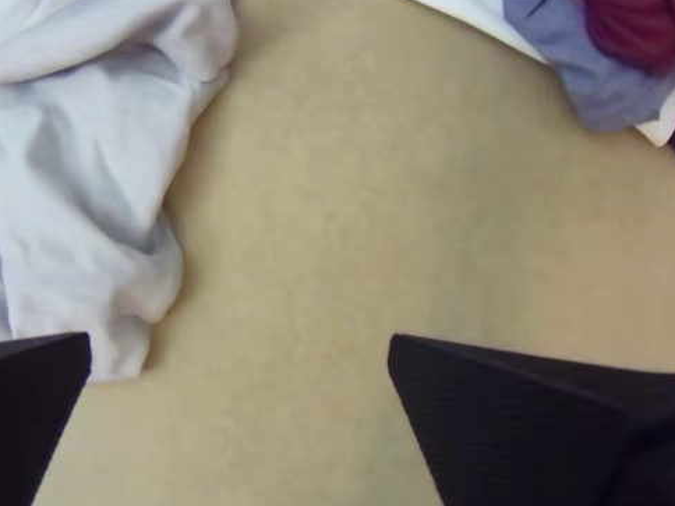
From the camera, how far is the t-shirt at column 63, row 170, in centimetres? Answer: Maybe 22.1 centimetres.
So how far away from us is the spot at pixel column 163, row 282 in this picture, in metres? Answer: 0.226 metres from the camera.
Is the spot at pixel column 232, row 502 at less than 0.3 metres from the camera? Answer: yep
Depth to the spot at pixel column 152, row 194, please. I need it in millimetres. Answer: It's about 225 millimetres away.
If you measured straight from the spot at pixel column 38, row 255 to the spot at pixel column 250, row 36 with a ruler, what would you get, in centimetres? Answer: It comes to 17.9 centimetres.
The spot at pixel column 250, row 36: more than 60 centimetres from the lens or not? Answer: nope
